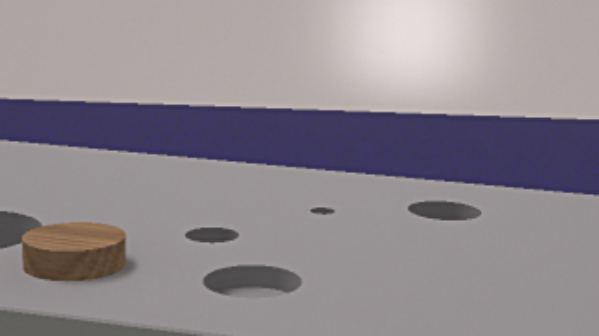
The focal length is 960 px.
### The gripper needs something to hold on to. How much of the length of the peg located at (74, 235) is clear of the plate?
0.6 cm.

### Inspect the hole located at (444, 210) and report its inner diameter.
2.1 cm.

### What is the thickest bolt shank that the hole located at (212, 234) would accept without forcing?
1.3 cm.

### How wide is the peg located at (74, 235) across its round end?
2.1 cm.

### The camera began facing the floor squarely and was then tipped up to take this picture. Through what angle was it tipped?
77°.

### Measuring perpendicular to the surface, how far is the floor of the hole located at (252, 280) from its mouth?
0.5 cm.

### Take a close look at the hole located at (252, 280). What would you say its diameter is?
2.1 cm.

